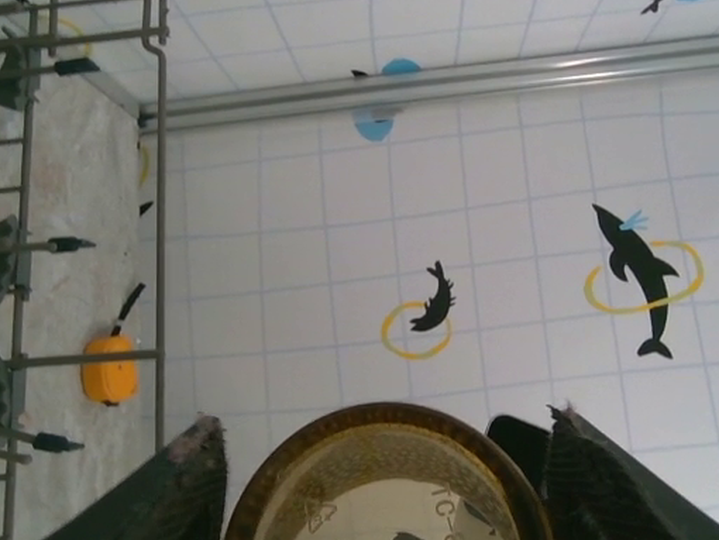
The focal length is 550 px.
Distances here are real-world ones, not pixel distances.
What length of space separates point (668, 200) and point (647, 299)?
0.392 feet

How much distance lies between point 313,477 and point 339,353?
560mm

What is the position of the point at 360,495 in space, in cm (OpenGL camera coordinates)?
(0.0, -3.8, -9.5)

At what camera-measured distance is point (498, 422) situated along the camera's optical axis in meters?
0.23

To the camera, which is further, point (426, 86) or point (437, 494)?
point (426, 86)

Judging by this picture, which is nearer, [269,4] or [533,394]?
[269,4]

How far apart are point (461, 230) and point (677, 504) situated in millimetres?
596

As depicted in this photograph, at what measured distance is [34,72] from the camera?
1.031ft

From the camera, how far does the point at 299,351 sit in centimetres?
65.0

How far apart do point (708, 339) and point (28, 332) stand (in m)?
0.67

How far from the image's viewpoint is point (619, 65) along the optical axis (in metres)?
0.62

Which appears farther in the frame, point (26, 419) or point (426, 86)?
point (426, 86)

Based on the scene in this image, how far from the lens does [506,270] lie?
2.093 ft

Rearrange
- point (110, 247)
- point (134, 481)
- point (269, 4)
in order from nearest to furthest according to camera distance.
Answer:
point (134, 481)
point (269, 4)
point (110, 247)

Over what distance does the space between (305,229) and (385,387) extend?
0.685 feet

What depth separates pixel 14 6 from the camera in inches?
12.97

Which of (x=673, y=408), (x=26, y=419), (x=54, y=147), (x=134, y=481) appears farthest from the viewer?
(x=673, y=408)

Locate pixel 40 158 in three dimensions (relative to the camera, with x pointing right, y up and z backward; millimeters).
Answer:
(-261, 91, -456)

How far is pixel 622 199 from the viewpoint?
2.076 ft

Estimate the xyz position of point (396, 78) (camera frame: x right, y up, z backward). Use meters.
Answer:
(0.045, 0.228, -0.648)

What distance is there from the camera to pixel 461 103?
2.183ft

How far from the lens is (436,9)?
1.748 ft
